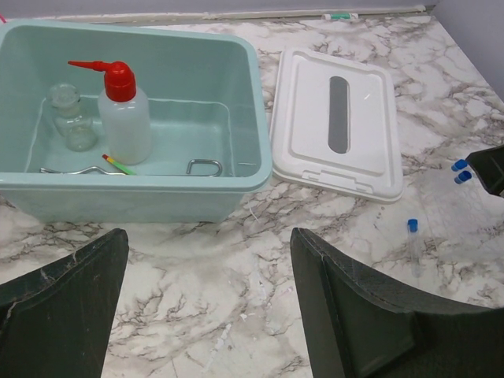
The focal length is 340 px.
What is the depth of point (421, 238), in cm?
49.1
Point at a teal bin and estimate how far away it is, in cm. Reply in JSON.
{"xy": [195, 68], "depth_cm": 44.3}
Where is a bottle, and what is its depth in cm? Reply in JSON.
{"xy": [123, 98], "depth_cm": 37.9}
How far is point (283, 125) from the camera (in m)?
0.531
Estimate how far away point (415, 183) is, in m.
0.536
